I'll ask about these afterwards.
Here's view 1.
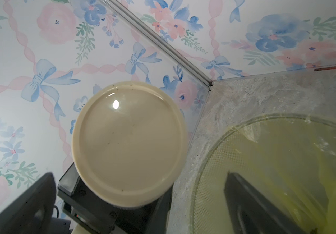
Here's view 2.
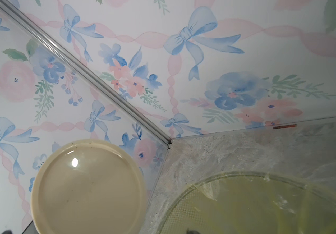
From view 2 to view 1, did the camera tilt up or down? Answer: down
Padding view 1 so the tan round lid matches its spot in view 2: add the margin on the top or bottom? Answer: top
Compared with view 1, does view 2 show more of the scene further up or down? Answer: up
